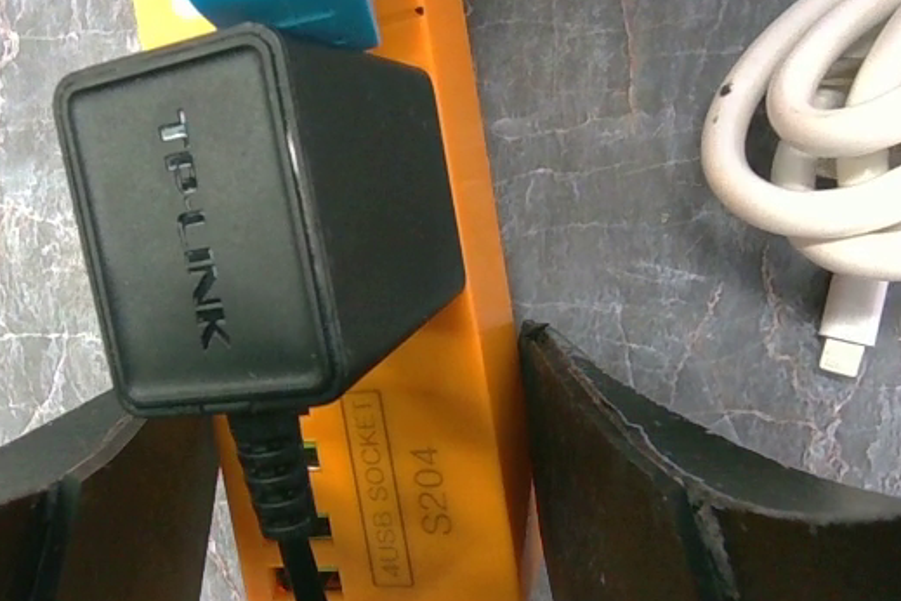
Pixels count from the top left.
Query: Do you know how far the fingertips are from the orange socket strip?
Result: Roughly 4.0 cm
